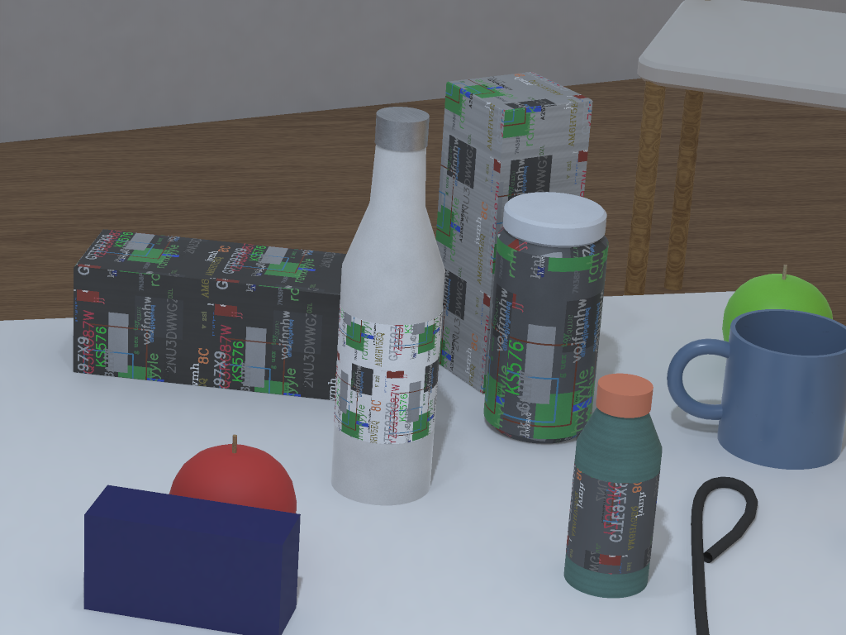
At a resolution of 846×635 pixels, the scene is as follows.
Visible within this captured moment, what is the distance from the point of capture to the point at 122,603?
120.6cm

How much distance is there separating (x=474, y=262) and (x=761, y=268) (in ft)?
7.310

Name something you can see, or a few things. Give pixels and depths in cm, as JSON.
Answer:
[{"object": "mug", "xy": [775, 388], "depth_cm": 140.9}, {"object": "jar", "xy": [546, 317], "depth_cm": 140.1}]

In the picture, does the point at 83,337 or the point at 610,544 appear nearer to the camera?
the point at 610,544

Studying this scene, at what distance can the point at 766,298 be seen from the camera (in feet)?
5.011

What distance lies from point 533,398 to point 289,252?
206 mm

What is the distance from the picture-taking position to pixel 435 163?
13.300 feet

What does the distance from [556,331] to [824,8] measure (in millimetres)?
3563

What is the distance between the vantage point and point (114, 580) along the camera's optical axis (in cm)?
120.2

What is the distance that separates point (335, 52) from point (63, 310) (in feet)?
3.723

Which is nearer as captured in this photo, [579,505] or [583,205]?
[579,505]

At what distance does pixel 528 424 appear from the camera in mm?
1429

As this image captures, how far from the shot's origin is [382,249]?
1.295 meters

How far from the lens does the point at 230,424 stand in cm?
143.8

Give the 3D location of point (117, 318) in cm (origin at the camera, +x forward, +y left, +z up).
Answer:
(147.9, 19.8, -0.1)

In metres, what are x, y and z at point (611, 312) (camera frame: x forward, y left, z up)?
(1.655, -0.137, 0.003)

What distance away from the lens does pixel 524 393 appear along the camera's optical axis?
1423 millimetres
